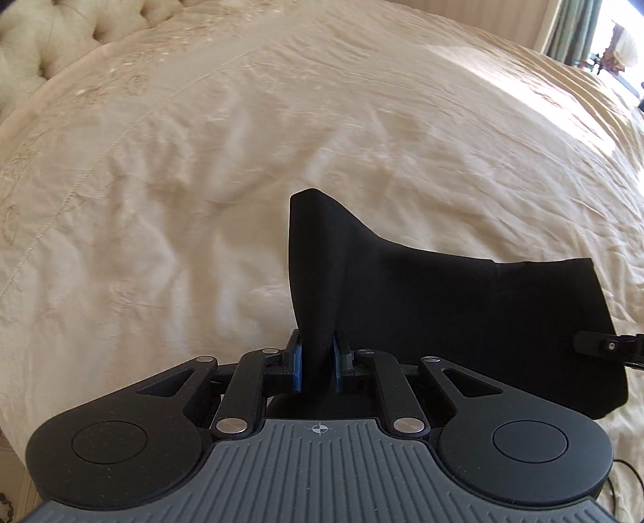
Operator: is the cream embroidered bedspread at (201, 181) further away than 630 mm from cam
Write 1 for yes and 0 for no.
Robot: 0
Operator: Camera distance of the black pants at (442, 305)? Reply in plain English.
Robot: About 175 mm from the camera.
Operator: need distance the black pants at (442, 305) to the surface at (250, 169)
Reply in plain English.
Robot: Close to 269 mm.
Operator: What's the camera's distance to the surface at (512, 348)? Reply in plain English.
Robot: It's roughly 166 mm from the lens.
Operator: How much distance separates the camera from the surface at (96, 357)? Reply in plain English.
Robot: Estimated at 213 mm.
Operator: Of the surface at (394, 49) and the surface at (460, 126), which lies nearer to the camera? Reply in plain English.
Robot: The surface at (460, 126), I think.
